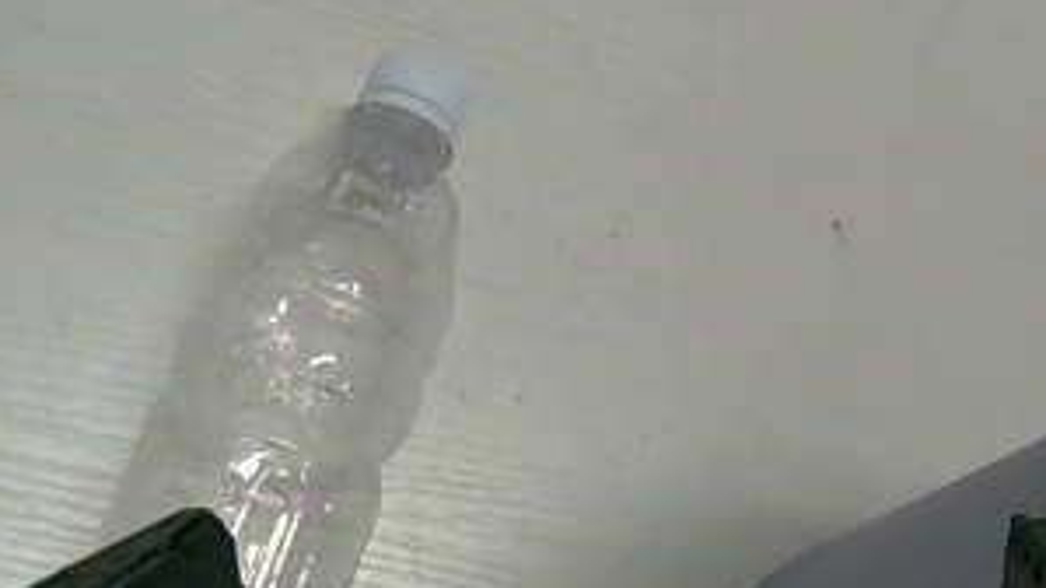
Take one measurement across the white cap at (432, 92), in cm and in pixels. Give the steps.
Actual size ~ 2.8 cm
Endpoints: (376, 67), (466, 107)
Size in the image = sqrt((466 - 376)**2 + (107 - 67)**2) = 98 px
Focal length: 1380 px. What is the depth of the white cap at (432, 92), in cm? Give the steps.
Distance from the camera = focal length * actual size / size in the image = 1380 * 2.8 / 98 = 39.4 cm
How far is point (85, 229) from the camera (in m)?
0.386
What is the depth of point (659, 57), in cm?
48.2
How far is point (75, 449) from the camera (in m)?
0.370
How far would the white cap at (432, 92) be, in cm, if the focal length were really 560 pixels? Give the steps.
Distance from the camera = focal length * actual size / size in the image = 560 * 2.8 / 98 = 16.0 cm
